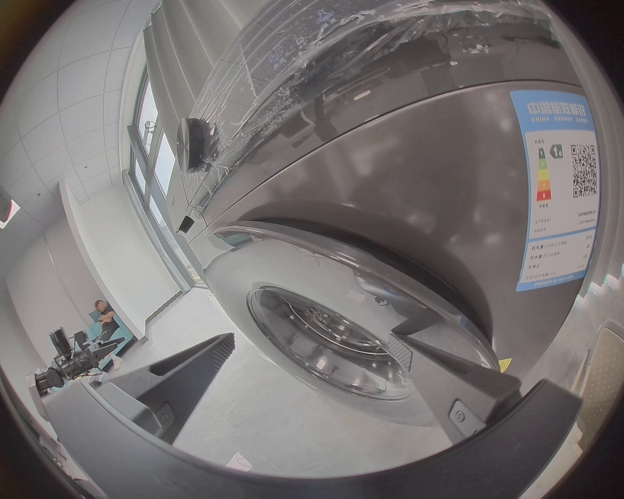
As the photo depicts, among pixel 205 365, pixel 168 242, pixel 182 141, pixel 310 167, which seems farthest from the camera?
pixel 168 242

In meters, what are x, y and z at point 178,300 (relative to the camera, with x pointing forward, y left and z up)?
(2.619, 2.550, -0.971)

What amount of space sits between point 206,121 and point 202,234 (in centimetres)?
16.8

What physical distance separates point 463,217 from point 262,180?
12.1 cm

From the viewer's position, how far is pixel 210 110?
0.10m

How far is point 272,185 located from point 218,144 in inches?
2.32

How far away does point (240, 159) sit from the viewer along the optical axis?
107 mm

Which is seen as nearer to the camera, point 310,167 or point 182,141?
point 310,167

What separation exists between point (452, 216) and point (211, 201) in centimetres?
20.4

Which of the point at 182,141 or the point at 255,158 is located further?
the point at 182,141

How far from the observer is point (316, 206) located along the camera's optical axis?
0.337 ft

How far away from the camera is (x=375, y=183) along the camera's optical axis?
77mm

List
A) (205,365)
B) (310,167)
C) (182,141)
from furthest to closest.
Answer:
(182,141)
(310,167)
(205,365)

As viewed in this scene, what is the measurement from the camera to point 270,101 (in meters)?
0.07

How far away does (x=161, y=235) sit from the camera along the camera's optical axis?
253.9 centimetres

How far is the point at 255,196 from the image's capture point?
0.12 m

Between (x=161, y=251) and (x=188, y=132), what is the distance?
382.2 cm

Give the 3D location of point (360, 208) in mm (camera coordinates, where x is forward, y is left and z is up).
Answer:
(89, -26, 22)

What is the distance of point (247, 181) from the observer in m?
0.12

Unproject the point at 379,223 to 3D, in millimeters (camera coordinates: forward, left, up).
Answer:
(88, -37, 14)

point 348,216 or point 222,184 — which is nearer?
point 348,216

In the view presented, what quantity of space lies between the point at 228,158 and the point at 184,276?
3.87 metres

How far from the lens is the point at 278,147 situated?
9.0 centimetres
